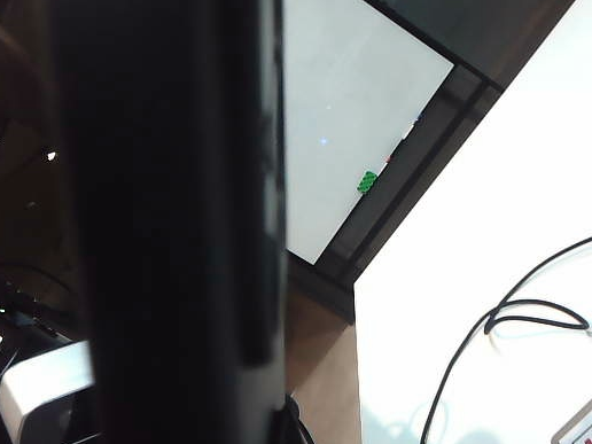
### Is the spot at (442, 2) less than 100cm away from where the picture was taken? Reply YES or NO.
NO

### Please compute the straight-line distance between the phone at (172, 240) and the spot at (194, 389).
2cm

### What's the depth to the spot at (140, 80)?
5cm

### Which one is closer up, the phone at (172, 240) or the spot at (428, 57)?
the phone at (172, 240)

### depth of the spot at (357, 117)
237cm

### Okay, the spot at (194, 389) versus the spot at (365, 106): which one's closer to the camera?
the spot at (194, 389)

